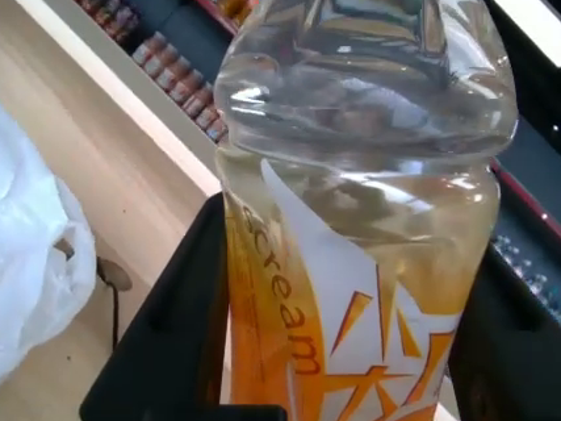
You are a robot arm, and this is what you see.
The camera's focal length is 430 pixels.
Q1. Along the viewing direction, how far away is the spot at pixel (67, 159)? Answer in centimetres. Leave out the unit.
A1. 52.6

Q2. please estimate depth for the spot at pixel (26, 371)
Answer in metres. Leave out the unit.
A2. 0.318

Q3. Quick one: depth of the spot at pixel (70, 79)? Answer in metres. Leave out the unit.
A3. 0.515

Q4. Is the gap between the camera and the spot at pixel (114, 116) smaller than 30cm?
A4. no

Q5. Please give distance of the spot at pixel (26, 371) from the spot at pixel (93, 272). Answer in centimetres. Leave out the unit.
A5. 8.2

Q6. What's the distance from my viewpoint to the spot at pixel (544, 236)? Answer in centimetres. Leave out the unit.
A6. 185.6

